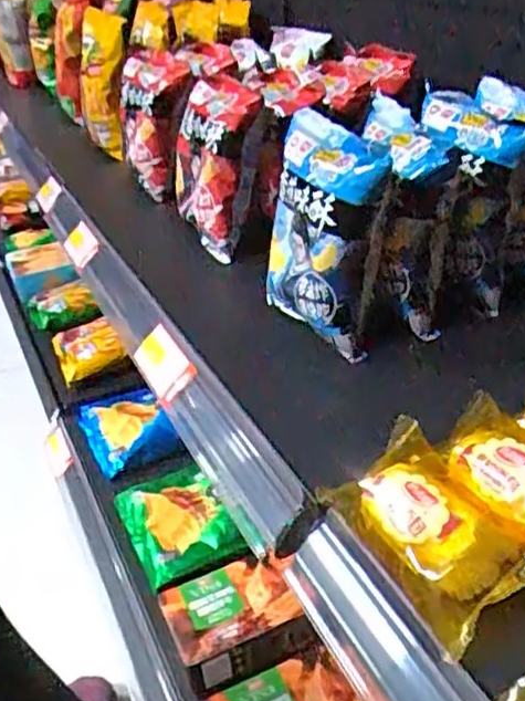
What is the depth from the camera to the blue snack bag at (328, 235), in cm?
56.4
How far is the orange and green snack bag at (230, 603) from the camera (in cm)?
71.0
